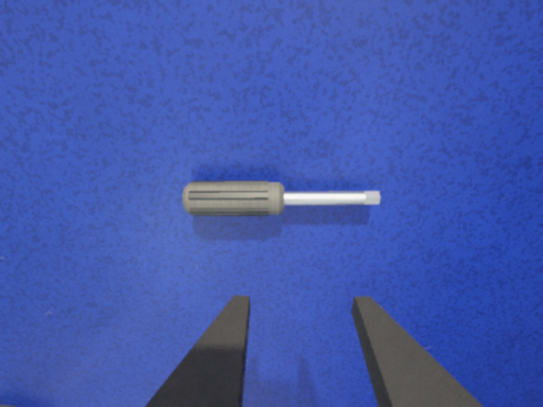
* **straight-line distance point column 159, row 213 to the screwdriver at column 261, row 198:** 8.2 centimeters
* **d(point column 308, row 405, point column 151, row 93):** 34.5 centimeters
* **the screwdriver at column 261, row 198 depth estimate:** 17.7 centimeters
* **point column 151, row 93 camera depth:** 17.0 centimeters
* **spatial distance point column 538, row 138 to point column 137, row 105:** 24.8 centimeters
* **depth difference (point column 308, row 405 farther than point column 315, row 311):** 6.8 centimeters
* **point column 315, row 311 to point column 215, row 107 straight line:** 18.6 centimeters
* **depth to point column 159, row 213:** 20.8 centimeters
